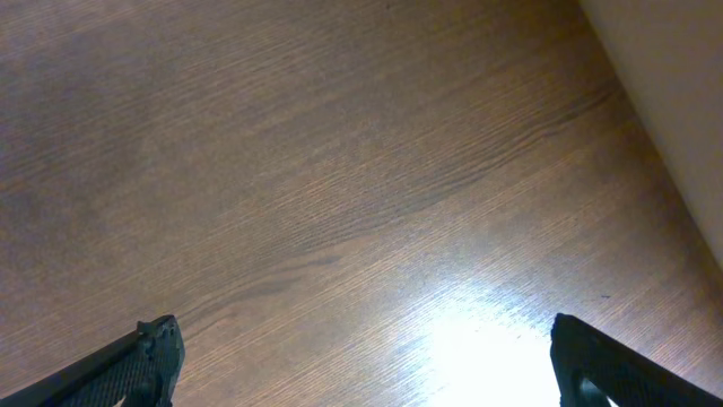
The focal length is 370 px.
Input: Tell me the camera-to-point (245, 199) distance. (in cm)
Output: ~32.1 cm
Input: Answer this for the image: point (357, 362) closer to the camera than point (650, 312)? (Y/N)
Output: Y
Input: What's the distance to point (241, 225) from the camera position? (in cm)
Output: ~31.8 cm
